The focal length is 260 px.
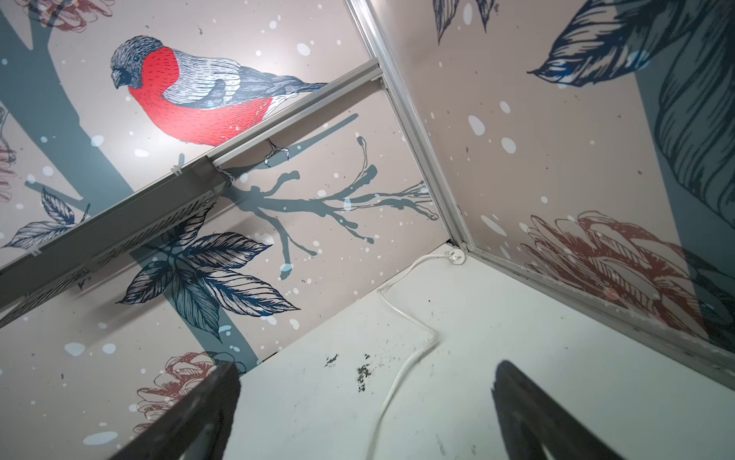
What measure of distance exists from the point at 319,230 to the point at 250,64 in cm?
35.8

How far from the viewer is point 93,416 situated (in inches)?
22.48

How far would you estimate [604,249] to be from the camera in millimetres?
307

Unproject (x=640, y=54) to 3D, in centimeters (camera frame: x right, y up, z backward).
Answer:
(19.8, 11.6, -18.6)

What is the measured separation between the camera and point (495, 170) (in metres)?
0.408

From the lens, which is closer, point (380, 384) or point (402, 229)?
point (380, 384)

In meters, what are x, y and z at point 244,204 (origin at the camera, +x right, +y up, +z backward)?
(-0.274, 0.046, -0.579)

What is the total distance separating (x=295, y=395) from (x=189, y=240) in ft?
1.257

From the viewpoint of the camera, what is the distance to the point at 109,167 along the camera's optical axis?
519mm

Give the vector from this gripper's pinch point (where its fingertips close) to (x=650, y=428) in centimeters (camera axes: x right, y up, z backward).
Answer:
(22.4, -9.9, -10.8)

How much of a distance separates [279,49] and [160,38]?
0.739ft

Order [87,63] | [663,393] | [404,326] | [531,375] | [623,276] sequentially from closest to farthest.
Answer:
1. [663,393]
2. [531,375]
3. [623,276]
4. [404,326]
5. [87,63]

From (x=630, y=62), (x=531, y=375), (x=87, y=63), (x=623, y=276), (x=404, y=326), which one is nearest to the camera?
(x=630, y=62)

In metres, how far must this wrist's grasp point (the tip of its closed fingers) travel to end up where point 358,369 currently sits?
0.366

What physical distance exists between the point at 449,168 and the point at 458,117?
0.466 feet

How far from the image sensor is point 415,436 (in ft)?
0.942

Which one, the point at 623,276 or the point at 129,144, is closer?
the point at 623,276

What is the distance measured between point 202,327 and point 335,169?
0.461 meters

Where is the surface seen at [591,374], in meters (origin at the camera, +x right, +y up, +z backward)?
(0.221, -0.136, -0.252)

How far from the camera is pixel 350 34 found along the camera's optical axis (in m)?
0.557

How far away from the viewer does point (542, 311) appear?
33.7cm

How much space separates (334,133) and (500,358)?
50.1 cm

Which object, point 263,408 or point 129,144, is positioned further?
point 129,144

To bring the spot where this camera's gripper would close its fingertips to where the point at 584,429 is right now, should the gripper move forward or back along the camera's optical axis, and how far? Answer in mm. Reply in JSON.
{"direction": "back", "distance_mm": 31}

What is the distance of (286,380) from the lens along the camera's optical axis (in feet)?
1.622

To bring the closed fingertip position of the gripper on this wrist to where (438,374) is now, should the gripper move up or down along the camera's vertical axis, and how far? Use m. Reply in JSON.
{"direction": "down", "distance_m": 0.132}

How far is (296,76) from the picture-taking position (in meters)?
0.554
